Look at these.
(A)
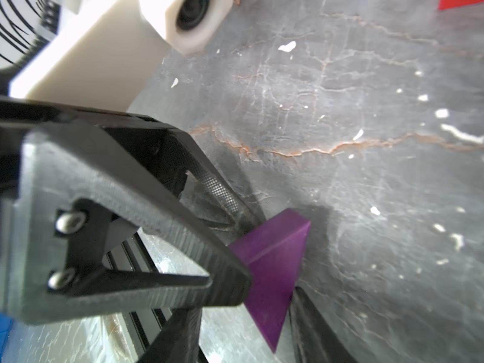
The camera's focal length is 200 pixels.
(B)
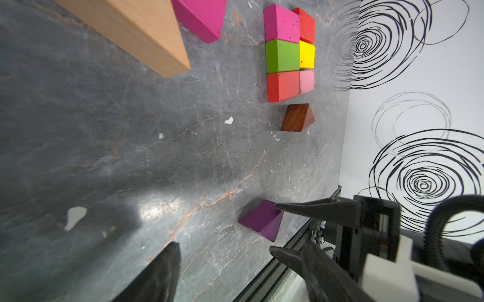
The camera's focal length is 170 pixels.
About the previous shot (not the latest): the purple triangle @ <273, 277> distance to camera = 9 centimetres
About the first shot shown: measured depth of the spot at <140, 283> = 8 centimetres
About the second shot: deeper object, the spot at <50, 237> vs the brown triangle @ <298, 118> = The brown triangle @ <298, 118>
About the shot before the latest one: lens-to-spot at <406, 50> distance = 9 centimetres
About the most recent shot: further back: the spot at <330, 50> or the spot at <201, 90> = The spot at <330, 50>
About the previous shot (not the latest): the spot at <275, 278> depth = 9 centimetres
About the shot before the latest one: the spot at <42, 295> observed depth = 7 centimetres
